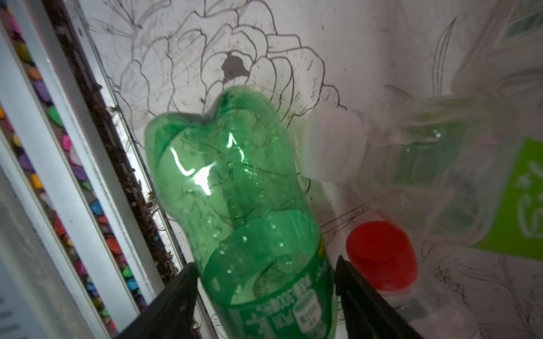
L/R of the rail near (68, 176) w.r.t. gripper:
Left.
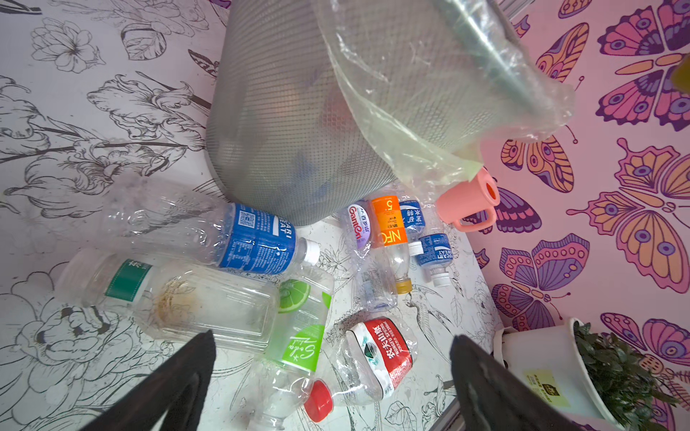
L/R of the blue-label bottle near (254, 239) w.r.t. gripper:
Left.
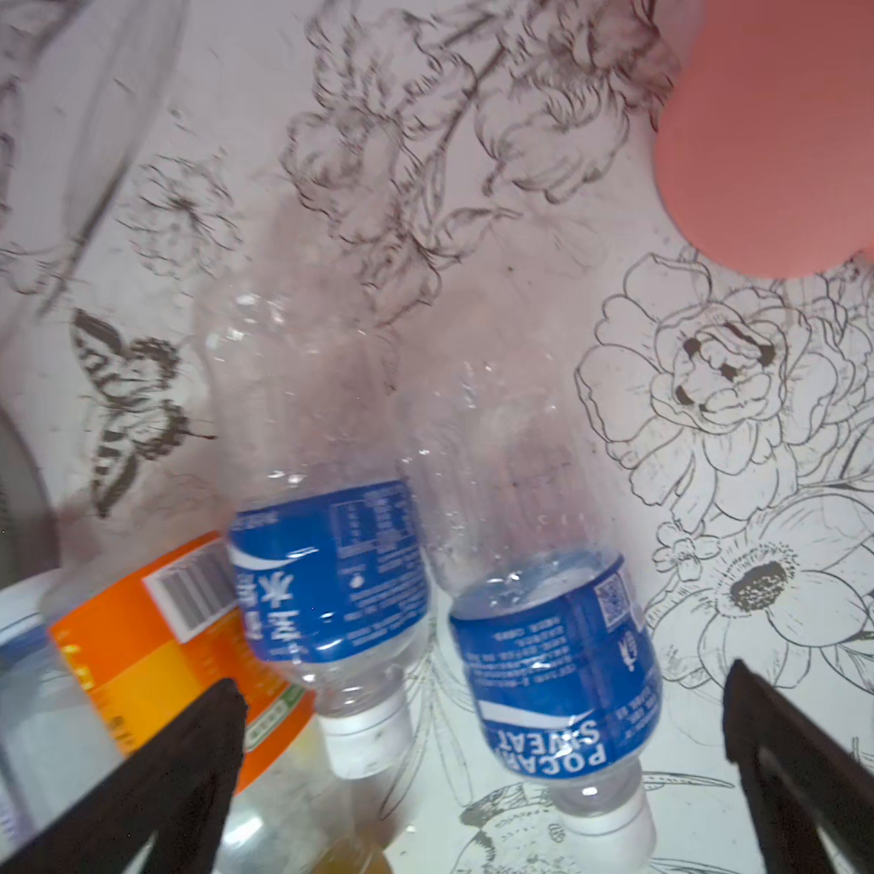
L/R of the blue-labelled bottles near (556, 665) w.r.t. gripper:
Right.
